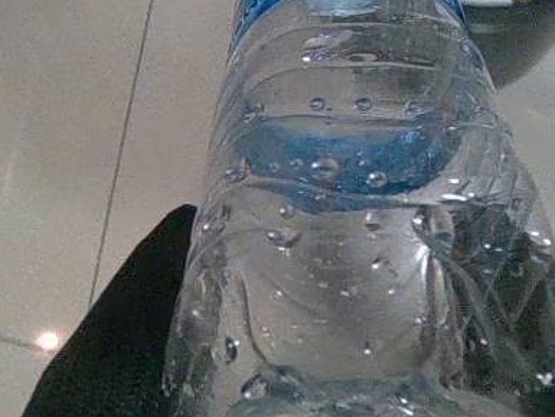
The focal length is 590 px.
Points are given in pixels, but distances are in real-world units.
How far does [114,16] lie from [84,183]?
209 millimetres

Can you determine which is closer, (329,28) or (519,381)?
(519,381)

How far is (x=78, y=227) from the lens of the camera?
2.324 ft

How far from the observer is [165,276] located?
0.077m

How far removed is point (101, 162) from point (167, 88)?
0.120m

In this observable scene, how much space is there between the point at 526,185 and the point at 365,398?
39mm

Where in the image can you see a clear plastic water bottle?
[368, 276]

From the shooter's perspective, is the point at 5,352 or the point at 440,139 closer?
the point at 440,139

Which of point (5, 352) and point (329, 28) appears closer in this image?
point (329, 28)

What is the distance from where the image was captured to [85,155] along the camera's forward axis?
71.1cm

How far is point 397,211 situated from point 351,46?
3.9 centimetres

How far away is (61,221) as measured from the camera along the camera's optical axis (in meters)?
0.716

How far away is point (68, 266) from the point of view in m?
0.710

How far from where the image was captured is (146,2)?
27.59 inches

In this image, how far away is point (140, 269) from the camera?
0.078 metres

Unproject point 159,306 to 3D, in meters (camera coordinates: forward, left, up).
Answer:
(0.072, 0.014, -0.012)

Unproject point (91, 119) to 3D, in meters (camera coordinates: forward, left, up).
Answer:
(0.711, 0.227, 0.110)

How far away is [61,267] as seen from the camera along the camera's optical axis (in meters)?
0.713
